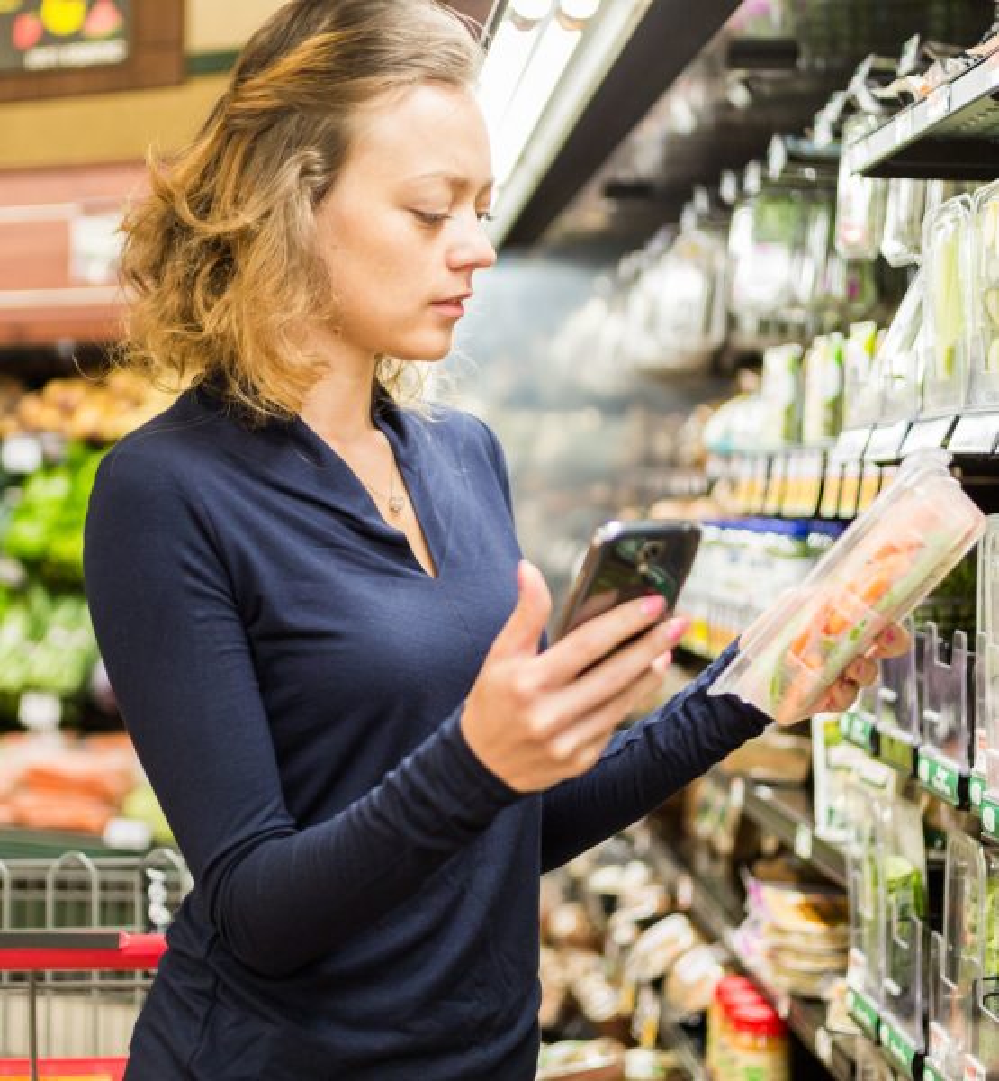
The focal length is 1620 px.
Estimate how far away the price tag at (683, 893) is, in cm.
464.1
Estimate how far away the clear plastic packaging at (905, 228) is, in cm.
255.3
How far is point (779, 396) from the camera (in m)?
3.77
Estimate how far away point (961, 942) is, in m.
2.09
